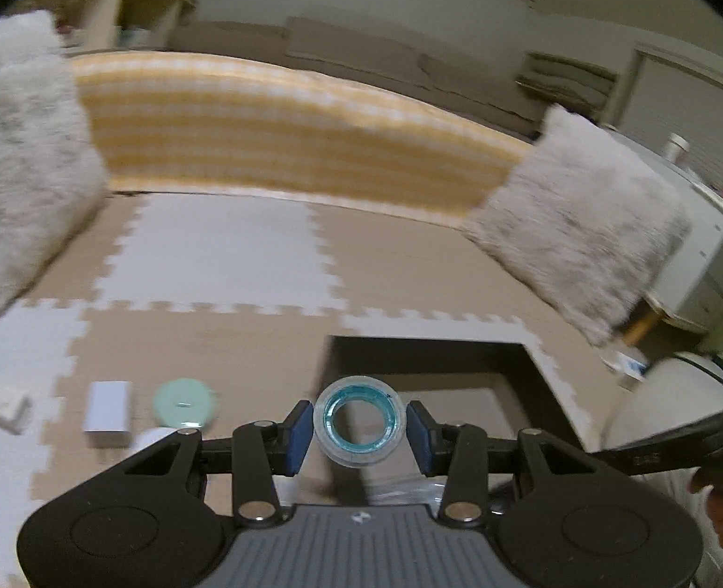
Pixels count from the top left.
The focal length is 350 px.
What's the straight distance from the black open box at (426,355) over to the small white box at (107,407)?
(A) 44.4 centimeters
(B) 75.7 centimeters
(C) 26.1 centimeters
(C)

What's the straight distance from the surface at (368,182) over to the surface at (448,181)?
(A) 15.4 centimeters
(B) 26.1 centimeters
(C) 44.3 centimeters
(A)

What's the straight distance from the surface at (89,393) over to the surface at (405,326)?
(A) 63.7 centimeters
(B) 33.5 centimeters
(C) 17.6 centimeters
(B)

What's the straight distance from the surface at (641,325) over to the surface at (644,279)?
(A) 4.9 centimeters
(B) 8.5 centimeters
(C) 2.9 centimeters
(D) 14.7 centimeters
(D)

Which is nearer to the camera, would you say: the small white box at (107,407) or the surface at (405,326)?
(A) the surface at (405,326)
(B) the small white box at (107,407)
(B)

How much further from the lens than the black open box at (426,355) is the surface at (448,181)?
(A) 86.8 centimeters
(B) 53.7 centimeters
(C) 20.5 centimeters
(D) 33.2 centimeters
(D)

